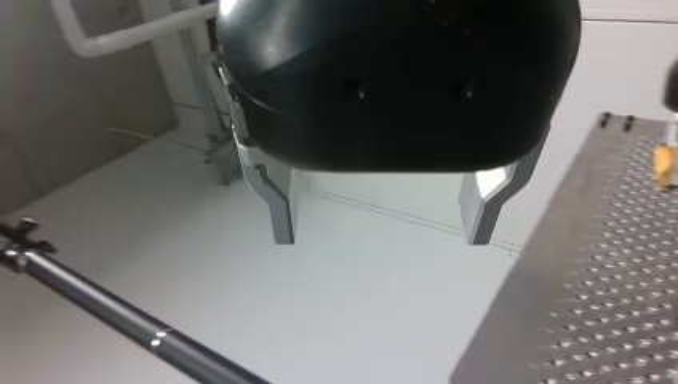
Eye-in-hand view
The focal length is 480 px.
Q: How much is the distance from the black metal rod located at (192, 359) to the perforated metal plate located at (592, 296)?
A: Somewhere around 35.3 centimeters.
